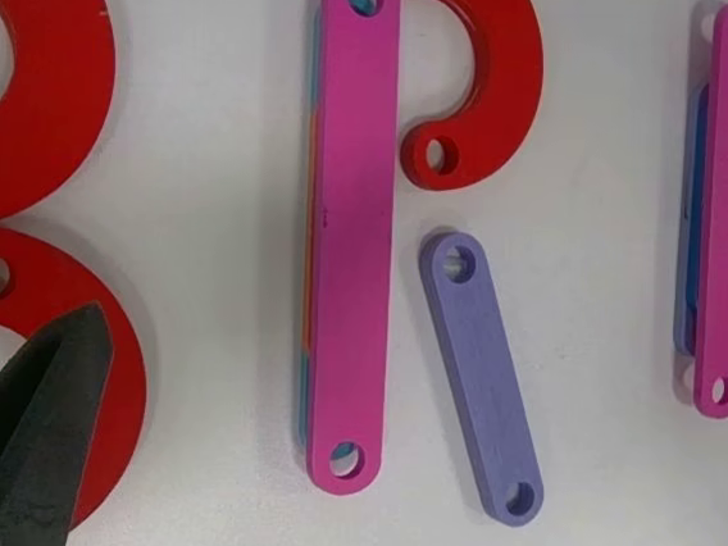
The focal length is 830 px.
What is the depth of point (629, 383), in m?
0.26
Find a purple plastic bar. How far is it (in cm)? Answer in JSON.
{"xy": [456, 273], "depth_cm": 22.8}
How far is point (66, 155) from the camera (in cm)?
17.5
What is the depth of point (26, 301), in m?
0.17
